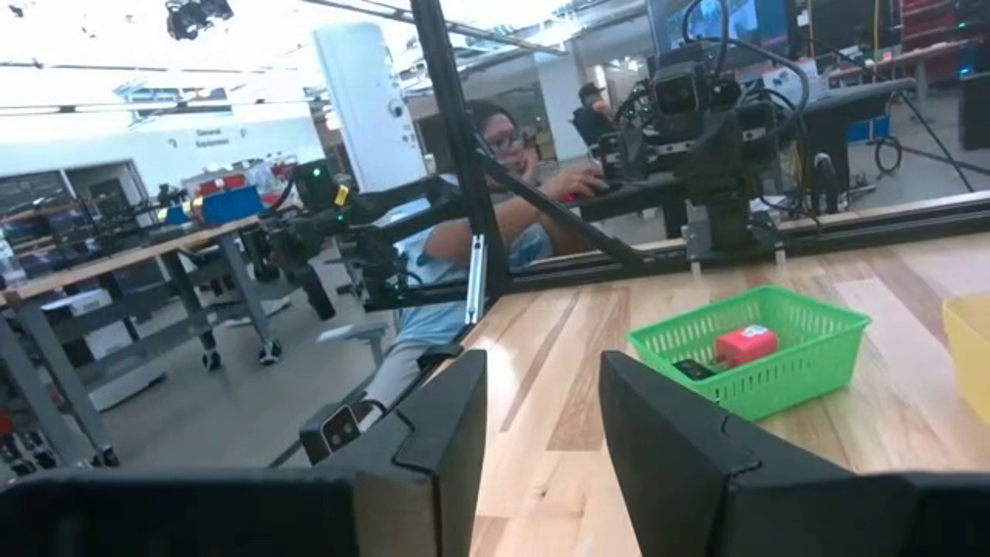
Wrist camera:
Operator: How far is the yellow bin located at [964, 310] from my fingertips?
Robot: roughly 392 mm
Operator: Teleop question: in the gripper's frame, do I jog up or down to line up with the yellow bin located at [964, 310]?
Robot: down
